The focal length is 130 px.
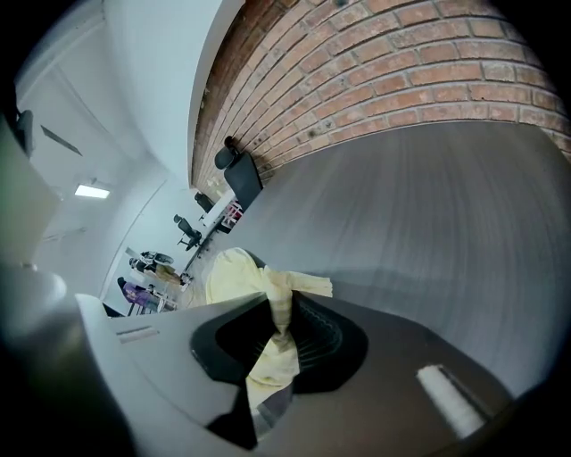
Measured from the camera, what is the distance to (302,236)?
321mm

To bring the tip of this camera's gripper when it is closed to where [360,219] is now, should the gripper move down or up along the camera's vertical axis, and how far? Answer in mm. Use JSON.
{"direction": "up", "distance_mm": 66}

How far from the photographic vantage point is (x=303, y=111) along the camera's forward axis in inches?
18.40

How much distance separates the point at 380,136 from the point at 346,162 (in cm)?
17.3

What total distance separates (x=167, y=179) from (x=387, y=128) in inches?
177.00

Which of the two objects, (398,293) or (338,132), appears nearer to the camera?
(398,293)

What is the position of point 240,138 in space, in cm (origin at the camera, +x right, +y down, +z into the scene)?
(-30.5, -61.1, 82.3)

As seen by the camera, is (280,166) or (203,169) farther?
(203,169)

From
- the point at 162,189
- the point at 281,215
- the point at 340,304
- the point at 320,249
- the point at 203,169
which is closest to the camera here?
the point at 340,304

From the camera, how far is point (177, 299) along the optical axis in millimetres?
2840

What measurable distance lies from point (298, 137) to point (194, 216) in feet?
12.879

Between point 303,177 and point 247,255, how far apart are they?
1.194ft

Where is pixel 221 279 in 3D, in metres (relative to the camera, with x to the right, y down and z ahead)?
(-0.189, 0.164, 0.371)

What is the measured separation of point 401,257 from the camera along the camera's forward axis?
15.7 cm

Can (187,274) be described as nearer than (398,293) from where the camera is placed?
No

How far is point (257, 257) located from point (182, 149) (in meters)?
1.602

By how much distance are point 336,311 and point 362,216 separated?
0.744 ft

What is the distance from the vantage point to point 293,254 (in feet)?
0.989

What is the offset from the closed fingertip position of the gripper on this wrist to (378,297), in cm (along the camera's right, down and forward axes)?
(13.6, 4.5, 4.2)

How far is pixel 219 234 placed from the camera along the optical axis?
3.324 metres

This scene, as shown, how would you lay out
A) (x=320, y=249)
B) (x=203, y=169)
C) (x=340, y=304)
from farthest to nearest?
(x=203, y=169), (x=320, y=249), (x=340, y=304)

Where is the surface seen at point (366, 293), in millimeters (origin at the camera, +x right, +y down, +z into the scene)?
(118, 96, 164)

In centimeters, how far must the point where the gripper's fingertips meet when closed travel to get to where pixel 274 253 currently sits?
24.4

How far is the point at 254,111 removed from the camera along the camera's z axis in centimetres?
57.6

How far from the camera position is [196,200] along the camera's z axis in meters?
3.361

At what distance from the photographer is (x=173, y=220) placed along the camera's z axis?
9.364 feet

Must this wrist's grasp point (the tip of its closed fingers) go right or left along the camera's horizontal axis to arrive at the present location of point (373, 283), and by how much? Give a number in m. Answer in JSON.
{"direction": "right", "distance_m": 0.136}
